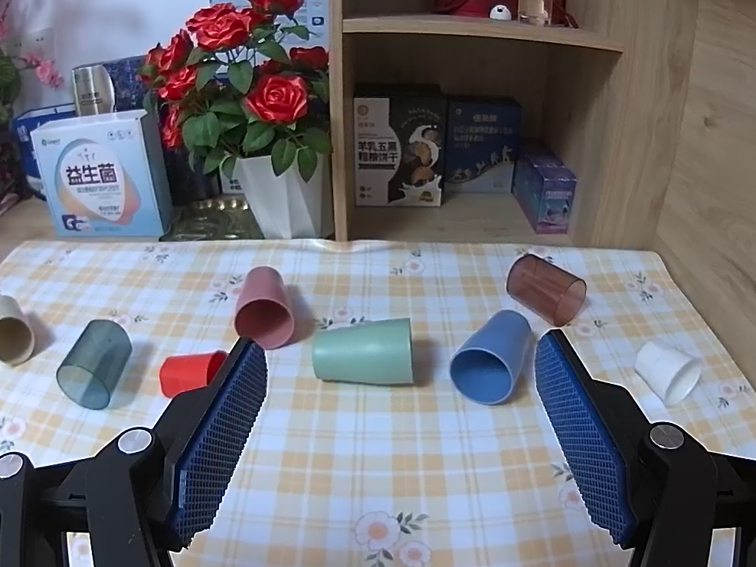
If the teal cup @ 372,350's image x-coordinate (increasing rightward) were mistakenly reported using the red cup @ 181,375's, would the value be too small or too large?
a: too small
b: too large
a
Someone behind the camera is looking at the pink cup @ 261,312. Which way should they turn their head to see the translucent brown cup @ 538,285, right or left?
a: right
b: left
a
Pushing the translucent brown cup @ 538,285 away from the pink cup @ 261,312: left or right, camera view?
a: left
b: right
b
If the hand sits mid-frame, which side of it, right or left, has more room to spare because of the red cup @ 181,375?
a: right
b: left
a
